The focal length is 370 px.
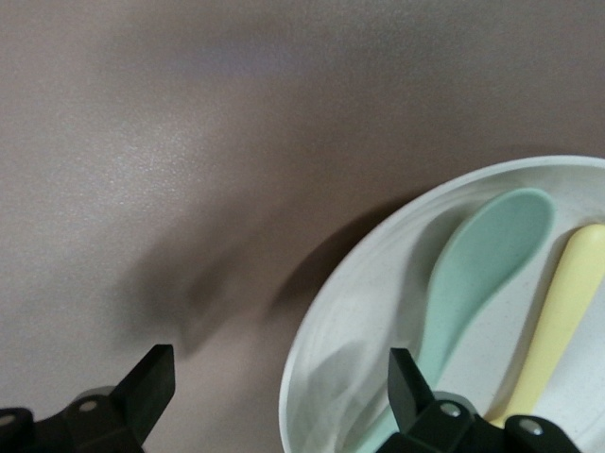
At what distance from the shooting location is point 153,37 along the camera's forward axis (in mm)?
122

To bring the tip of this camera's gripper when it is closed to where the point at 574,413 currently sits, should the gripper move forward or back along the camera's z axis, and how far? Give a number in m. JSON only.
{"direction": "forward", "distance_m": 0.028}

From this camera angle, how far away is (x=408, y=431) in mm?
91

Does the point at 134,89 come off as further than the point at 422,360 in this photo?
No

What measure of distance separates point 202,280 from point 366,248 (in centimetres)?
6.8

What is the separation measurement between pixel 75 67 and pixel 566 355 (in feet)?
0.802

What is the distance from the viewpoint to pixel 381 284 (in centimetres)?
15.7

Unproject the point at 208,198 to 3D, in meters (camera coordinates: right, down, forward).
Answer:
(-0.037, -0.012, 0.141)

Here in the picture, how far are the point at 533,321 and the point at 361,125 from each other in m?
0.126

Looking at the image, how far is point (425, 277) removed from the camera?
0.528ft

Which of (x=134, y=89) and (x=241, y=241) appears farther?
(x=241, y=241)

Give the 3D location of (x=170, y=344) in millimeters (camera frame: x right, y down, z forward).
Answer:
(-54, 46, 147)

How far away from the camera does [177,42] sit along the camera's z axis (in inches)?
4.86

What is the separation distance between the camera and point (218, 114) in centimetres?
13.2

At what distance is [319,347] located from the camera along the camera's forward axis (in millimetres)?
160

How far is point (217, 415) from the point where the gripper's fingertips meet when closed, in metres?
0.040

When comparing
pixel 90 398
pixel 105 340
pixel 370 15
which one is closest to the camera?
pixel 90 398

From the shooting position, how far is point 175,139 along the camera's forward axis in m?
0.133

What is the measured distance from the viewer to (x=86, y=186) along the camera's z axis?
13.3cm

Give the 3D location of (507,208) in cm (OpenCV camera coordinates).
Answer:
(7.5, -0.8, 13.6)

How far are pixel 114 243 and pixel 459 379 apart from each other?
0.553ft

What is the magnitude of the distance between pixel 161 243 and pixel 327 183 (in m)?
0.069

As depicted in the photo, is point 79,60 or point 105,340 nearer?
point 79,60

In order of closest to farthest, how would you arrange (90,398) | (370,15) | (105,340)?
(90,398), (370,15), (105,340)

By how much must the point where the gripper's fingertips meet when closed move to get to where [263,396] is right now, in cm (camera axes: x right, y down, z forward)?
(-0.9, 1.6, 0.6)

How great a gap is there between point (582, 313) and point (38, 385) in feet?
0.795

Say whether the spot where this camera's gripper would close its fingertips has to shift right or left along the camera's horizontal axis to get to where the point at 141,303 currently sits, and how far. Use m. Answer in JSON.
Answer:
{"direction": "left", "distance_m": 0.057}
